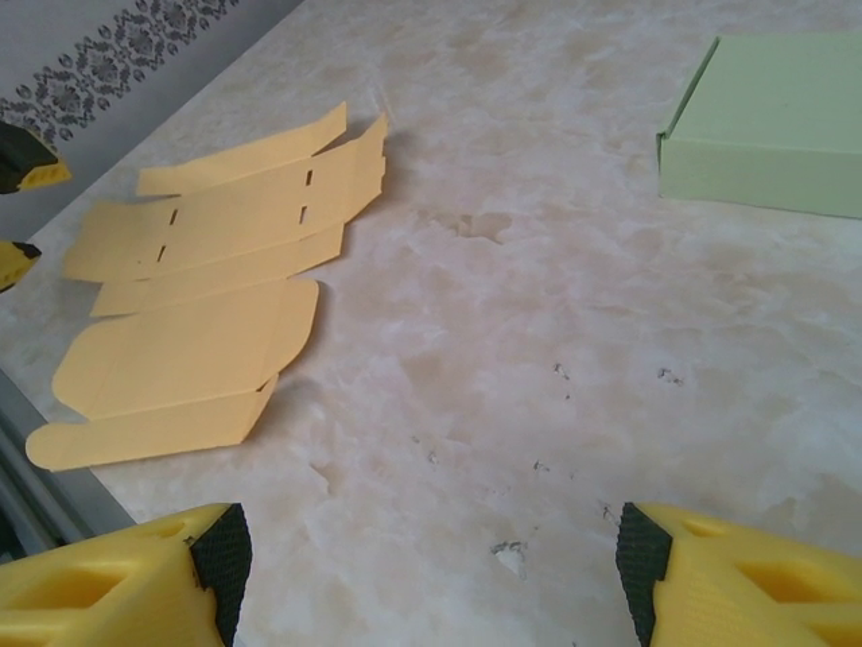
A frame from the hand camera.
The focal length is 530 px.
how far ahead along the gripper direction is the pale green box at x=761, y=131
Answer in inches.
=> Around 9.0 inches
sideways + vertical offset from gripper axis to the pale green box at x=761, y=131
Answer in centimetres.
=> 17.6 centimetres right, 4.6 centimetres up
